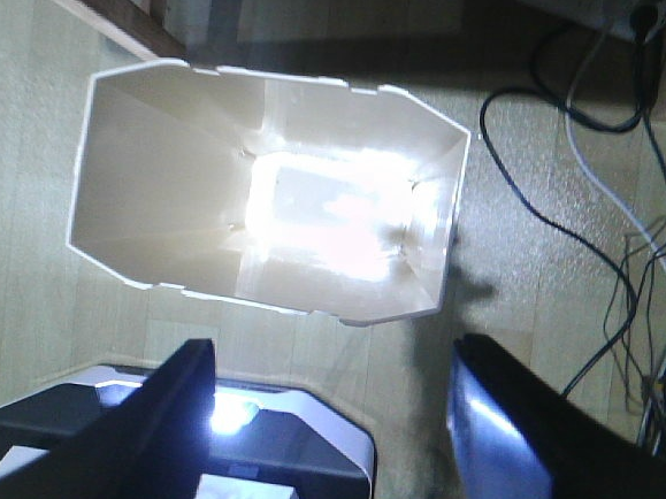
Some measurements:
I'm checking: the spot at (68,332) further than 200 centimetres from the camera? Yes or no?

no

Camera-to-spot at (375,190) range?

86.6 centimetres

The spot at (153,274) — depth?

50.6 centimetres

